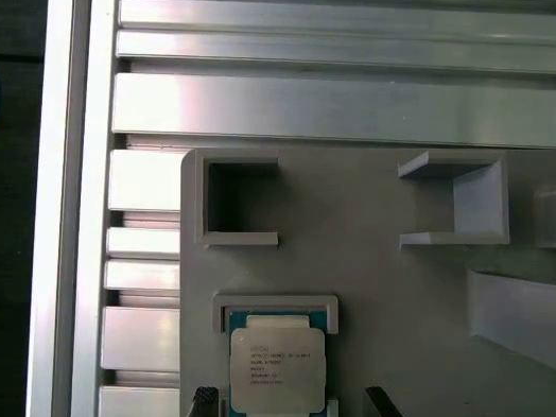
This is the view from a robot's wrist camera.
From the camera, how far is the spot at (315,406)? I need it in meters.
0.19 m.

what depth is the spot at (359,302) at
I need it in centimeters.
20 cm.

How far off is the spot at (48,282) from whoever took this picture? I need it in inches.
8 in.

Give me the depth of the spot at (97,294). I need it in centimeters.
21 cm.

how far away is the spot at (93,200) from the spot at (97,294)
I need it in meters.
0.05 m.

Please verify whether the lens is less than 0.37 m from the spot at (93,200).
Yep.

